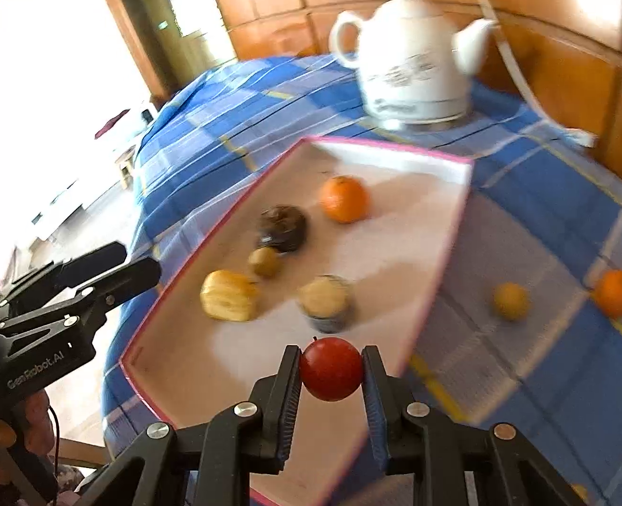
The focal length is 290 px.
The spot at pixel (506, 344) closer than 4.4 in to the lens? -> No
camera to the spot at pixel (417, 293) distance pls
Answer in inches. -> 8 in
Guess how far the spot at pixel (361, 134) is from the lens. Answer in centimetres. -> 35 cm
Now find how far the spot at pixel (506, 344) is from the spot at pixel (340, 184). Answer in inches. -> 7 in
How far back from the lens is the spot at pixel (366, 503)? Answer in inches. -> 5 in
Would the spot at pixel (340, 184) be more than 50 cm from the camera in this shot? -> No
